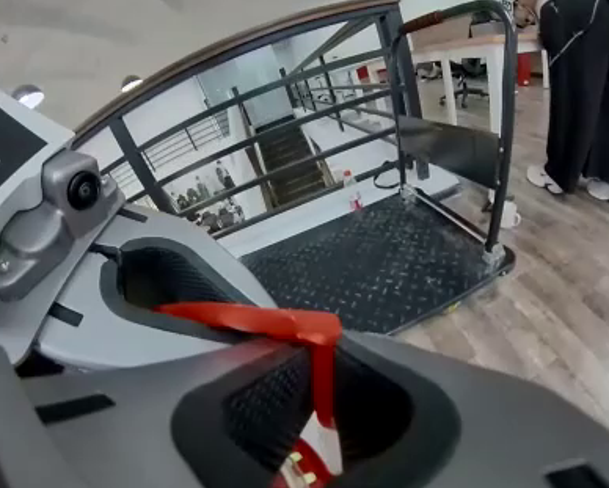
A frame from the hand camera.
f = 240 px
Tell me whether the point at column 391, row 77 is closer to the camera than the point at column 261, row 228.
Yes.
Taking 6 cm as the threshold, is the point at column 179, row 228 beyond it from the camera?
Yes.
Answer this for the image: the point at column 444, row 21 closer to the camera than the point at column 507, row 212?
Yes.
